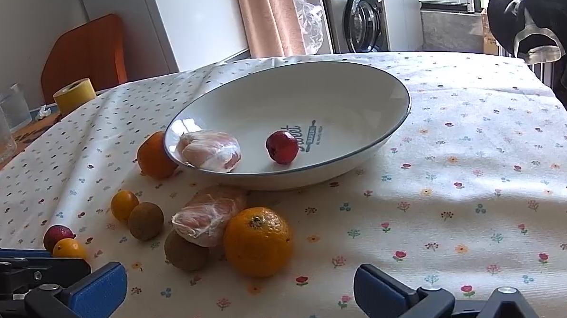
[INFO] peeled segment position in the image: 211,150
[INFO] pixel of the small red fruit: 282,147
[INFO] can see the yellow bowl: no
